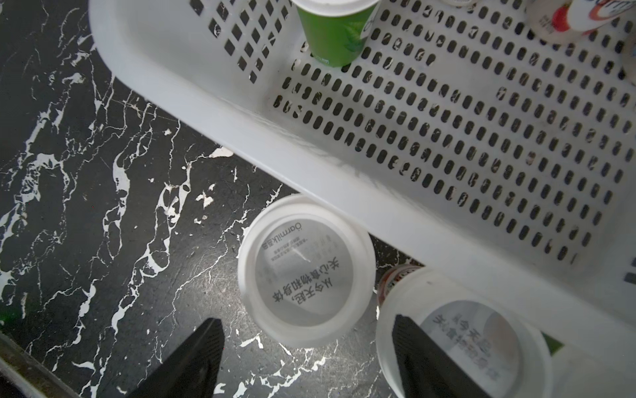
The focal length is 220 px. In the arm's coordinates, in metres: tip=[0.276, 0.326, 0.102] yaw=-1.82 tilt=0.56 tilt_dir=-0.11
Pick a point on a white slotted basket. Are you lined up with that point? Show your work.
White slotted basket: pixel (464, 141)
Going straight down, the gripper lands at: (311, 316)
Offset right in the image ≈ 0.112 m
Offset up in the image ≈ 0.100 m
Image right, in the arm's axes = (cos(yaw), sin(yaw)) = (cos(-1.82), sin(-1.82)) = (-0.247, -0.969)
Image up, in the arm's axes = (-sin(yaw), cos(yaw)) = (0.969, -0.247)
Move = offset right · image right + offset up · image up = 0.112 · (-0.247, -0.969) + 0.100 · (0.969, -0.247) = (0.069, -0.133) m
New position = tip + move = (0.276, 0.326) + (0.069, -0.133) = (0.345, 0.193) m
Length of the move = √(0.069² + (-0.133)²) = 0.150 m
Lined up (within 0.02 m)? 0.150 ≥ 0.02, so no
